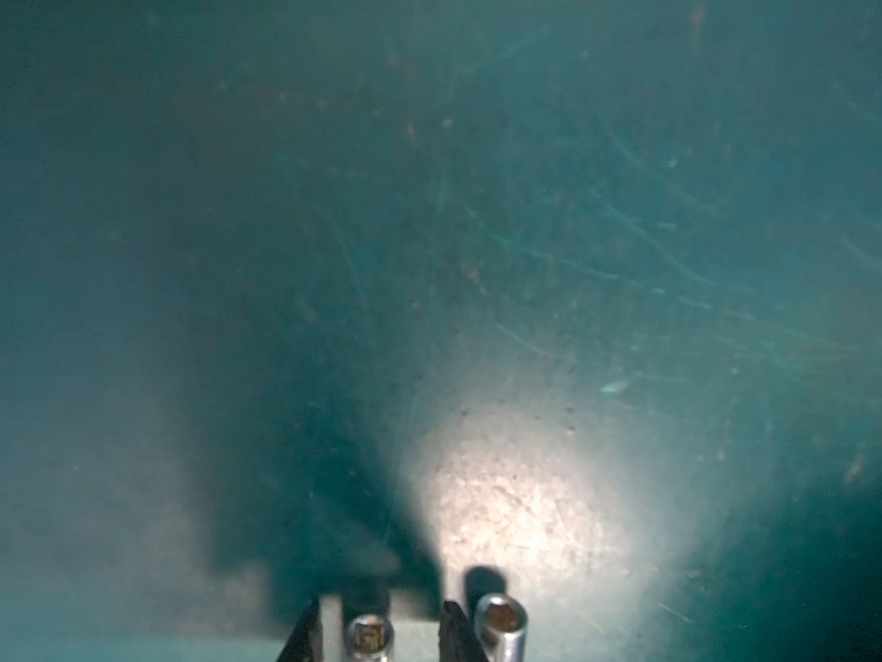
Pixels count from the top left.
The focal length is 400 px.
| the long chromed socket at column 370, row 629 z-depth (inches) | 4 |
